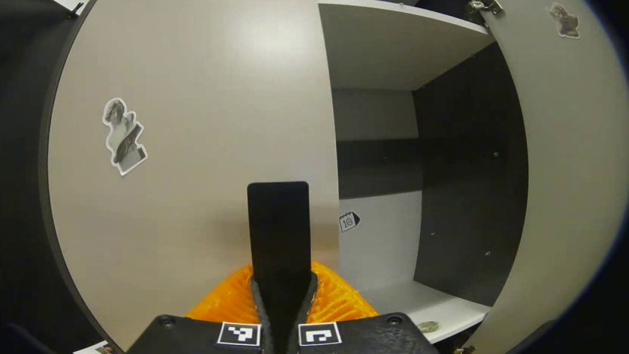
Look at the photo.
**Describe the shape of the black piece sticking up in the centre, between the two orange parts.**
It is a long, flat upright rectangle with slightly rounded corners.

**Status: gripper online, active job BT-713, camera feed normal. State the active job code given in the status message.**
BT-713

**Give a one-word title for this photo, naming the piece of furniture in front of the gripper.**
Cabinet

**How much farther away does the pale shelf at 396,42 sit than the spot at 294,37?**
3.8 inches

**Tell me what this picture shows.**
A wide-angle view from a gripper with orange fingers and black-and-white markers shows a pale cabinet with one side open, revealing a mostly empty interior in pale and dark tones.

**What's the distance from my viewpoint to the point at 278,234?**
4.4 inches

